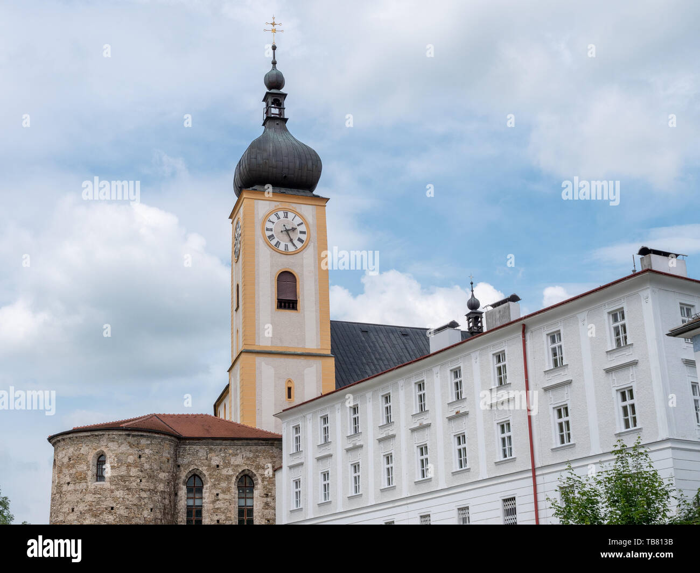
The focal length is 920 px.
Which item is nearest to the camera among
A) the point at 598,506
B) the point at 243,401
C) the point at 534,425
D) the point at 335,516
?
the point at 598,506

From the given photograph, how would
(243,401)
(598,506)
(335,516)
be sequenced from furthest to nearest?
(243,401) → (335,516) → (598,506)

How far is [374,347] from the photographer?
5816 centimetres

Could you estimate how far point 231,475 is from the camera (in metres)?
46.5

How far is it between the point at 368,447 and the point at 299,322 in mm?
16256

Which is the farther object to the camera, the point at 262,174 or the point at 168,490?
the point at 262,174

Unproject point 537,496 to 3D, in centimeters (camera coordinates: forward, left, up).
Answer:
(3147, -644, -720)

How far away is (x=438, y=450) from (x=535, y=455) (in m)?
5.28

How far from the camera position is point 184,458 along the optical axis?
4606cm

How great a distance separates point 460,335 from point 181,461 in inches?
606

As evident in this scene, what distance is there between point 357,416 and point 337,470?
8.85ft

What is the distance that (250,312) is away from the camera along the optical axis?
54344 mm

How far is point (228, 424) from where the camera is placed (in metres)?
49.2

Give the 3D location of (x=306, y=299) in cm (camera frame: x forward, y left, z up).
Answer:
(5597, 268, -82)

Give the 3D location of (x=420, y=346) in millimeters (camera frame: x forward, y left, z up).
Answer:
(59500, -4592, -3876)

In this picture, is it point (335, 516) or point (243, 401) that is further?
point (243, 401)

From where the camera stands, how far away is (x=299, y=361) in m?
54.2

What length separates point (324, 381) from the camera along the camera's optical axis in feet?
178

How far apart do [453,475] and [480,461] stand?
1.63 m

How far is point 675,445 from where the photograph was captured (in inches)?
1090

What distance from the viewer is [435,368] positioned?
123 ft

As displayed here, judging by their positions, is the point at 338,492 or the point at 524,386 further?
the point at 338,492

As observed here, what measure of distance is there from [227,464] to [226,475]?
57 cm
